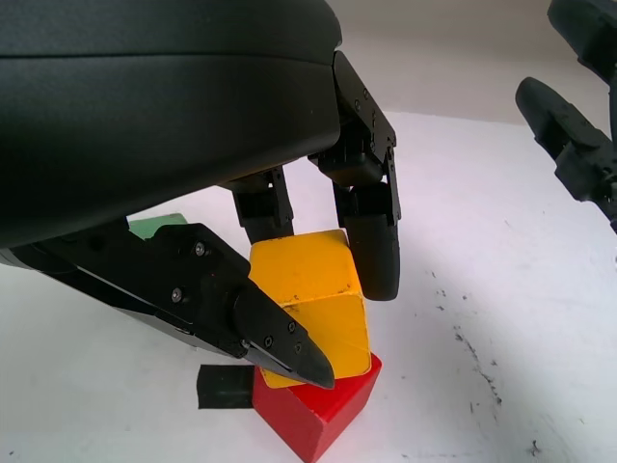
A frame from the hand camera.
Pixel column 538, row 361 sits 10.8 inches from the camera.
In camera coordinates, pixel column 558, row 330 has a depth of 12.0 inches.
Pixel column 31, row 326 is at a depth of 9.1 inches.
